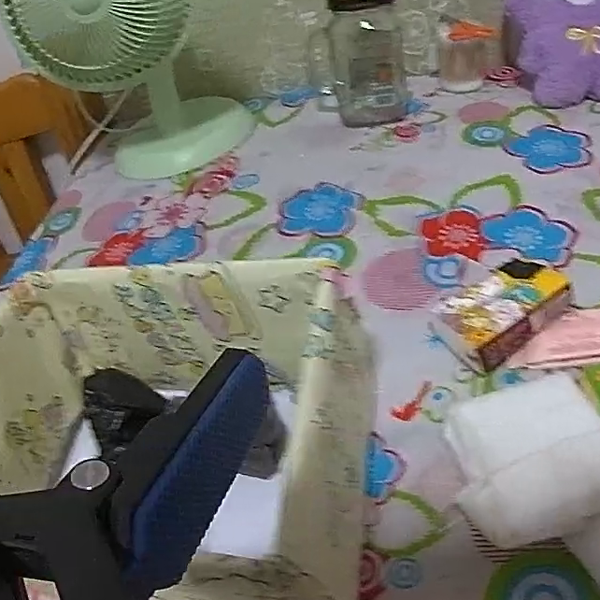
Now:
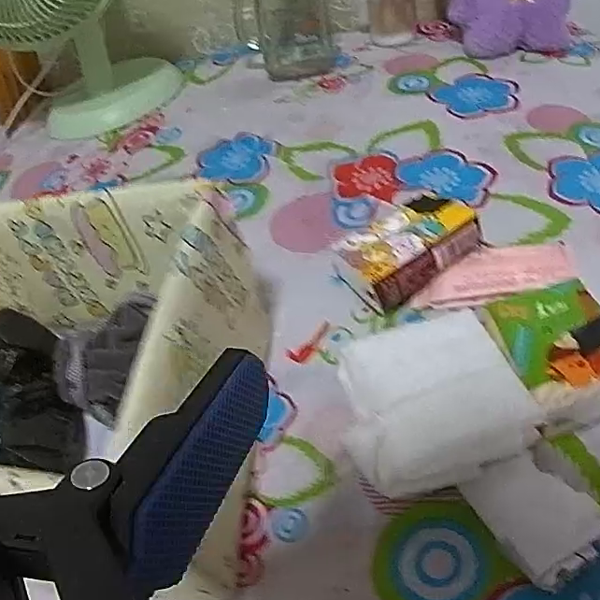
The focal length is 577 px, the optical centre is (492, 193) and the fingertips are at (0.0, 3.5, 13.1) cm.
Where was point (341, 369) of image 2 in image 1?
[447, 429]
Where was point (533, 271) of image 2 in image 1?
out of view
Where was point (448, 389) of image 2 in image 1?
[550, 449]
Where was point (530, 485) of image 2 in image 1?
out of view
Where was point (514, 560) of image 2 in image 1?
out of view
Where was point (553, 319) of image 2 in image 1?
out of view
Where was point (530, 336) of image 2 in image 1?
out of view
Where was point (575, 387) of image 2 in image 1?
out of view
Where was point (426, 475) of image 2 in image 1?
[537, 529]
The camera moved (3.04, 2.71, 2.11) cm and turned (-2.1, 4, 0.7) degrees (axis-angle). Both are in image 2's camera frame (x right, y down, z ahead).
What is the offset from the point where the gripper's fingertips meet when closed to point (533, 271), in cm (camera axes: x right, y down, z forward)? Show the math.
Same point in image 1: out of view, so can't triangulate
Depth by eye ~ 31.2 cm
Right of the camera = (x - centre x) * depth / focal length = (533 - 492) * 31.2 / 577 = 2.2 cm
Down from the camera = (y - centre y) * depth / focal length = (271 - 193) * 31.2 / 577 = 4.2 cm
Offset = (right, down, depth) - fingertips = (2.2, 4.2, 31.2) - (0.0, 3.5, 13.1) = (2.2, 0.7, 18.1) cm
Is that point where the fingertips would close? no
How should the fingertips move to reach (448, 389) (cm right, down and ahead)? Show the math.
Same point in image 1: (550, 449)
Lens distortion: too large to triangulate
Depth by eye ~ 22.6 cm
Right of the camera ~ -1.8 cm
Down from the camera ~ 8.0 cm
Offset = (right, down, depth) - fingertips = (-1.8, 8.0, 22.6) - (0.0, 3.5, 13.1) = (-1.8, 4.5, 9.5) cm
Is that point where the fingertips would close? no
